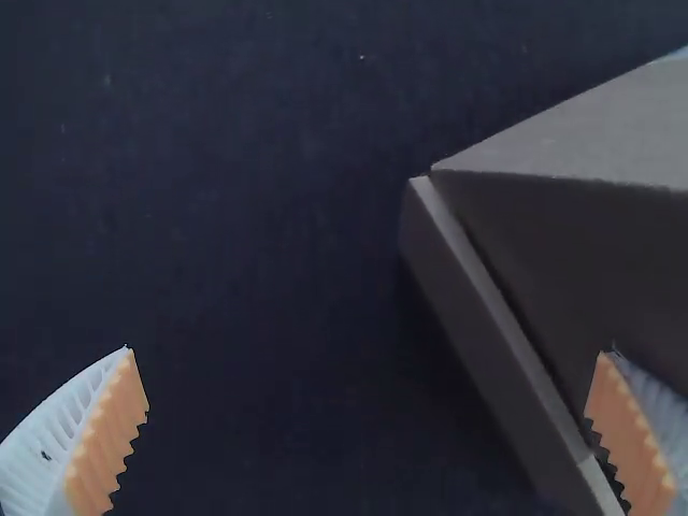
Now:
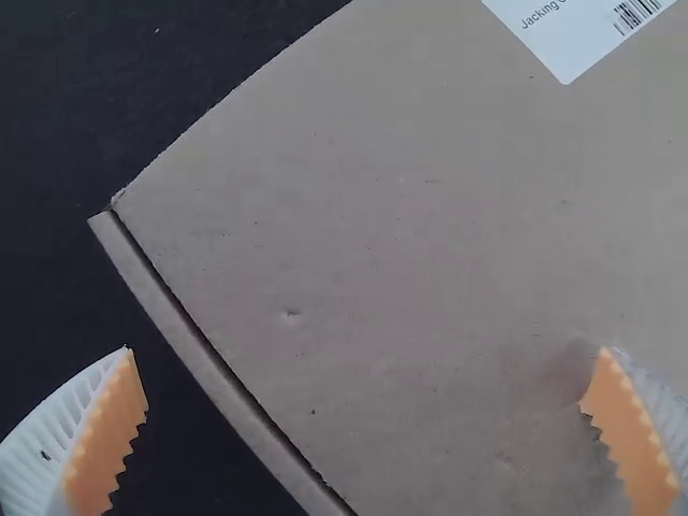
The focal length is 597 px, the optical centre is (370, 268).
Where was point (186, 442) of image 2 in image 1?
[341, 411]
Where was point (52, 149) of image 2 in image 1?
[241, 132]
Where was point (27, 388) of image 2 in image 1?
[169, 344]
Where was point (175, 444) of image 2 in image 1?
[330, 412]
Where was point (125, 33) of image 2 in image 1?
[326, 52]
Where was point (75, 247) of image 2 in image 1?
[258, 224]
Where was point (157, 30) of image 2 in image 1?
[359, 59]
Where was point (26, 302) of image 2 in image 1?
[189, 263]
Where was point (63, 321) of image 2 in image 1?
[232, 287]
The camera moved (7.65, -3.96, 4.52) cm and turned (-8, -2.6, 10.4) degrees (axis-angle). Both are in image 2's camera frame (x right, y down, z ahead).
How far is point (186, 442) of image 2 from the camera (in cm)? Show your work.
In image 1: (341, 411)
Lens distortion: too large to triangulate
Depth ≈ 20.7 cm
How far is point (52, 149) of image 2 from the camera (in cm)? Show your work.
In image 1: (241, 132)
Lens distortion: too large to triangulate
Depth ≈ 22.1 cm
